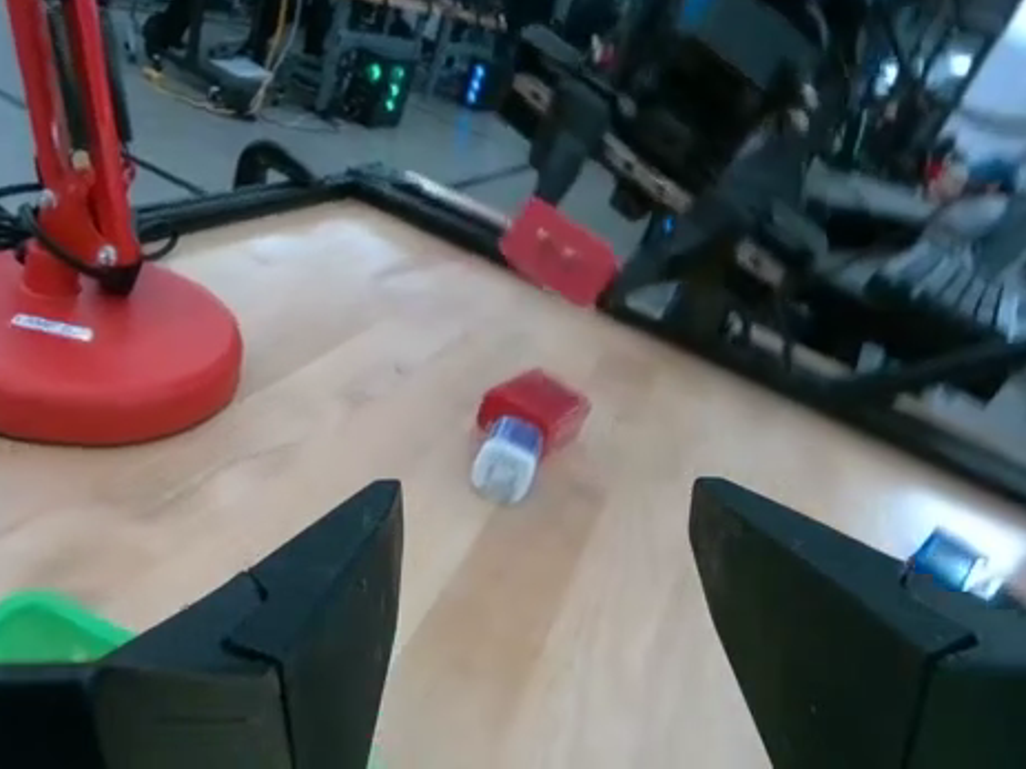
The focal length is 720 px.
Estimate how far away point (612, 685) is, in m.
0.284
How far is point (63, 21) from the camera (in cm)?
28.6
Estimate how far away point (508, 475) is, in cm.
35.7
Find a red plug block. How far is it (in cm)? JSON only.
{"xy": [532, 400], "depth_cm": 40.9}
